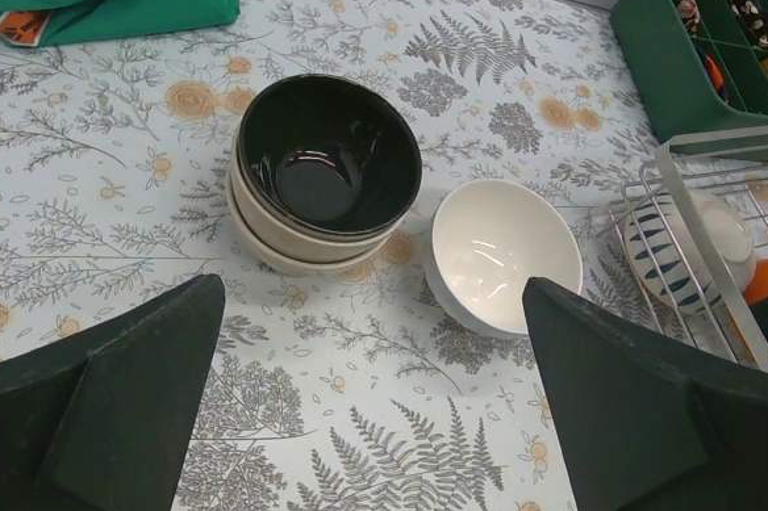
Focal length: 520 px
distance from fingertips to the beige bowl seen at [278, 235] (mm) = 155
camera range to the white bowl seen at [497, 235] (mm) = 409
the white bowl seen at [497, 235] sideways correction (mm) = 95 right
